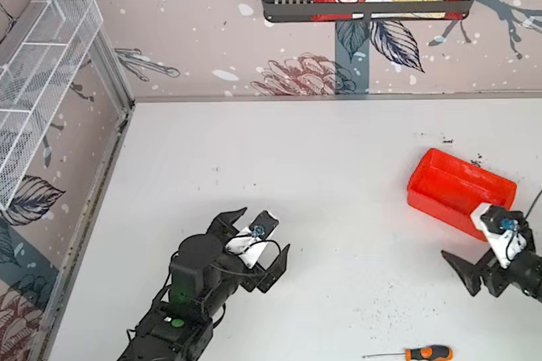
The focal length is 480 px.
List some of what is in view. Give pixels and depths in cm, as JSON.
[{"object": "orange black screwdriver", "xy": [433, 352], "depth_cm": 81.5}]
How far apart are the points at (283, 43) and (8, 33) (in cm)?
55.4
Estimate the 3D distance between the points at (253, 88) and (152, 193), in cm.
37.0
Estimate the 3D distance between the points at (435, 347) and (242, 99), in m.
0.752
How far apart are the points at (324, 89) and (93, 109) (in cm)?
55.7
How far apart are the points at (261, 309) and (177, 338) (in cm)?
31.8
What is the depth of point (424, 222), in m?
1.004
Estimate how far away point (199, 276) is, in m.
0.632
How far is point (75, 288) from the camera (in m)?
0.929
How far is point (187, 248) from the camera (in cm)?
64.9
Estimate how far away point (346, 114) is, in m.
1.260
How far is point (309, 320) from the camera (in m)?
0.889
